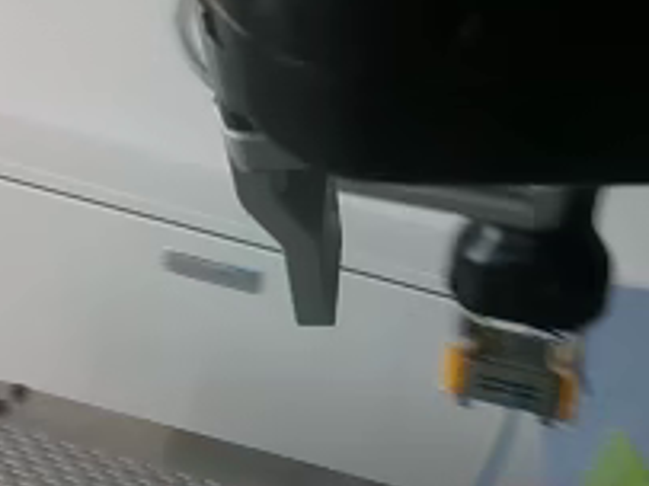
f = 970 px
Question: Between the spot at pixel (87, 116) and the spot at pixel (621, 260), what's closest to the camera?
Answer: spot at pixel (621, 260)

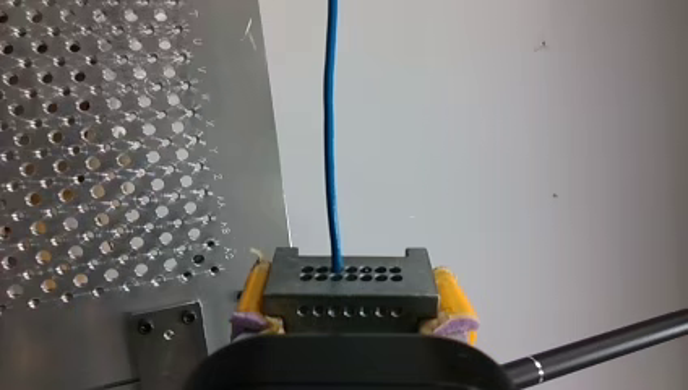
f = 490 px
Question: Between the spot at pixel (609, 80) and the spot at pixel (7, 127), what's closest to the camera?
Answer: spot at pixel (7, 127)

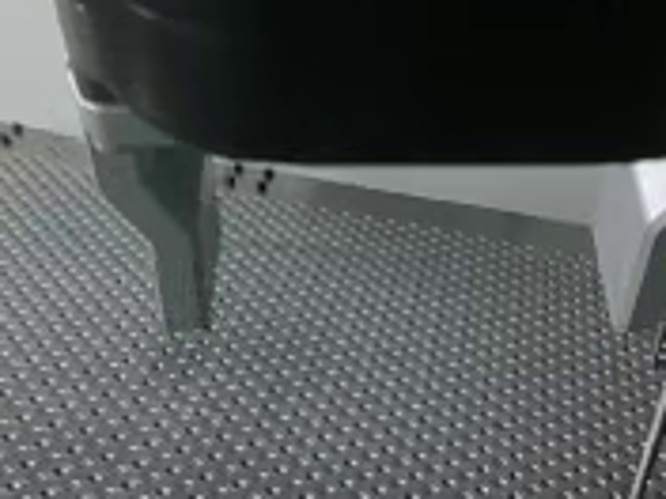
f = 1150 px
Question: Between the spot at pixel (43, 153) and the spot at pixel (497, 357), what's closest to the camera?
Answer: spot at pixel (497, 357)

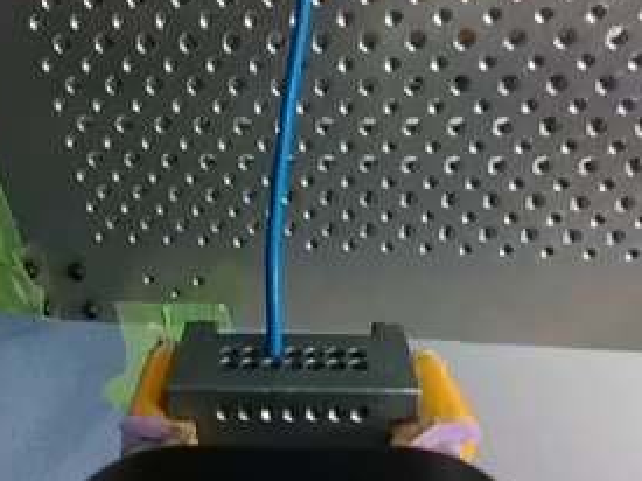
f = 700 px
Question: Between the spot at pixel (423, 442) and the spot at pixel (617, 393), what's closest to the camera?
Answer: spot at pixel (423, 442)

